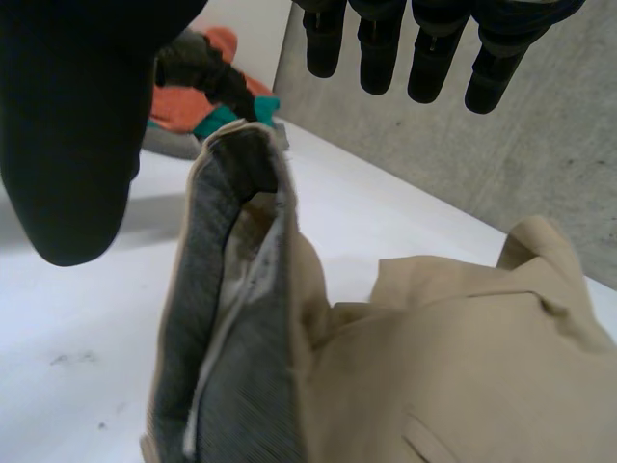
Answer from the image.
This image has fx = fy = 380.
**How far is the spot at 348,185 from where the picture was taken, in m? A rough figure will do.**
About 0.66 m from the camera.

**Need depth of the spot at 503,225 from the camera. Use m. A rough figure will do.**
It's roughly 0.69 m from the lens.

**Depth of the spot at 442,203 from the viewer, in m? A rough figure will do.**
Close to 0.73 m.

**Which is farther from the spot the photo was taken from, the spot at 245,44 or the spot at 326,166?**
Probably the spot at 245,44.

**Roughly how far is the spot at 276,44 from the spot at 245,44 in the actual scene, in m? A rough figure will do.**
approx 0.09 m

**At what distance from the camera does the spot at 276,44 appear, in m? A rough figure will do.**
Maybe 0.91 m.

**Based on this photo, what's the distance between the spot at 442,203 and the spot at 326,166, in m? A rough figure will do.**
Somewhere around 0.24 m.

